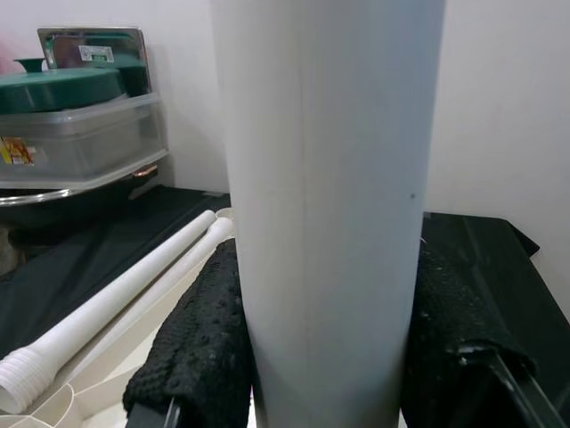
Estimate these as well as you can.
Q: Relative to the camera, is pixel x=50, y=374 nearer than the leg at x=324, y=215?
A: no
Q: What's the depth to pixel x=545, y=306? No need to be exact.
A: about 487 mm
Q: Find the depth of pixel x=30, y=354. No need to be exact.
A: about 336 mm
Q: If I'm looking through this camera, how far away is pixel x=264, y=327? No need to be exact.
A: about 62 mm
